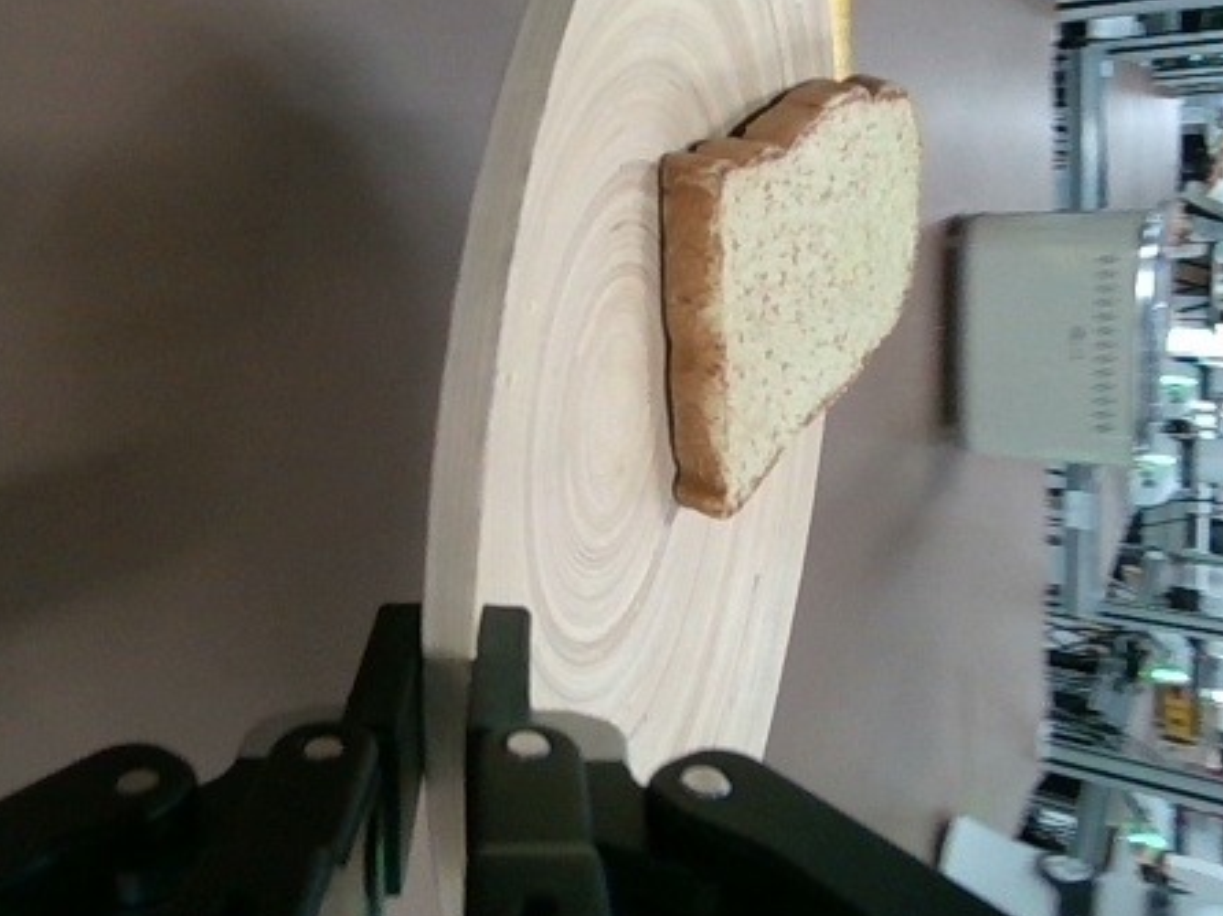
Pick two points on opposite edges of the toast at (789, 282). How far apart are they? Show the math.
True size: about 11.0 cm
Opposite edges: (789, 89), (789, 445)
Apparent size = 445 - 89 = 356 px
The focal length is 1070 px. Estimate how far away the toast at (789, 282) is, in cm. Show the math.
Distance = focal length * true size / apparent size = 1070 * 11.0 / 356 = 33.1 cm
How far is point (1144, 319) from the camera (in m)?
0.944
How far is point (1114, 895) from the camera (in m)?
1.016
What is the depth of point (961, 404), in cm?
106.0
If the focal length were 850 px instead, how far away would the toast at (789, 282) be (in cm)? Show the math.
Distance = focal length * true size / apparent size = 850 * 11.0 / 356 = 26.3 cm
